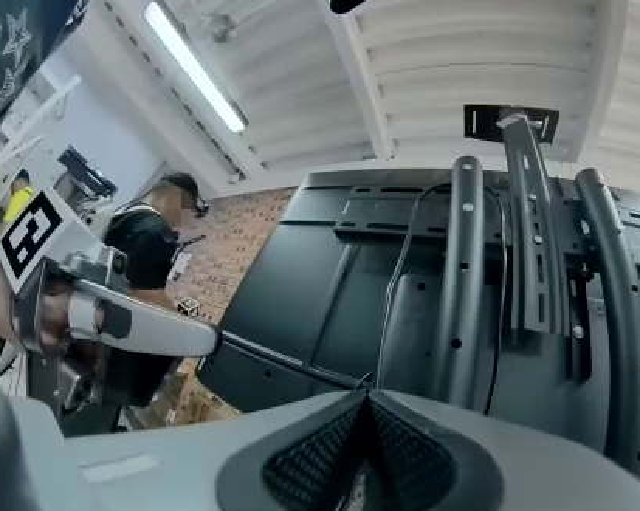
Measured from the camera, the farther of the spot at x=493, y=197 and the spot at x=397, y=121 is the spot at x=397, y=121.
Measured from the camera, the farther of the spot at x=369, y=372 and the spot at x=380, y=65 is the spot at x=380, y=65.
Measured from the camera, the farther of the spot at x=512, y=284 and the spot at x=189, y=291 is the spot at x=189, y=291.
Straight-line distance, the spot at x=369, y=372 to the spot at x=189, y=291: two hundred two centimetres.
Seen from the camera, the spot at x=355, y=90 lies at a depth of one hundred thirty-nine centimetres.
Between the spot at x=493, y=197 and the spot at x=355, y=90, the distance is one hundred forty-six centimetres.
